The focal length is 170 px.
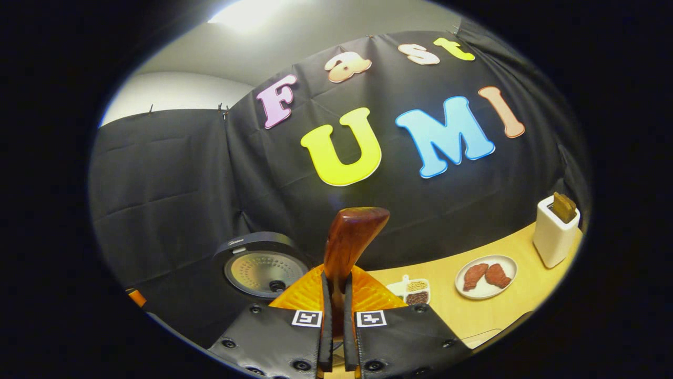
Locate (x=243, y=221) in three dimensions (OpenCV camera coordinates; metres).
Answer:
(-0.555, 0.196, 0.882)

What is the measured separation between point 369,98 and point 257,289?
87.2 centimetres

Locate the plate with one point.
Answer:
(486, 277)

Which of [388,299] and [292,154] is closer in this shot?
[388,299]

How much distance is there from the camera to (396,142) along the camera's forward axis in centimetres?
62.5

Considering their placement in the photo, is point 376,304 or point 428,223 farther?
point 428,223

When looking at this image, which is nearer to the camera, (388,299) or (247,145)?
(388,299)

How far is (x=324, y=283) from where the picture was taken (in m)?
0.102

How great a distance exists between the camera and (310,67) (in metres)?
0.731

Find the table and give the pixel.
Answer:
[505,316]

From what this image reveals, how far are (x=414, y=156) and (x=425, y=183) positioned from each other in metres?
0.129

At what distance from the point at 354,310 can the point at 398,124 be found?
2.322ft

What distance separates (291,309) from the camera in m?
0.064

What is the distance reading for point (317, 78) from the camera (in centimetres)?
71.9

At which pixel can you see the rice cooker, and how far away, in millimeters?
[263,268], 291 millimeters

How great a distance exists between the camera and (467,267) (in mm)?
377

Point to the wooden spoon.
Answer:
[350,245]

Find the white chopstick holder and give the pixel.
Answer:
[555, 232]

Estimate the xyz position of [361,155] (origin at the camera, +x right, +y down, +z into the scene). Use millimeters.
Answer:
(96, -165, 655)

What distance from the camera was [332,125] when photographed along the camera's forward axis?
70.2cm

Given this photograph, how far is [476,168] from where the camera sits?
0.511m

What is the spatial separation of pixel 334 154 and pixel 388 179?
24.9 centimetres
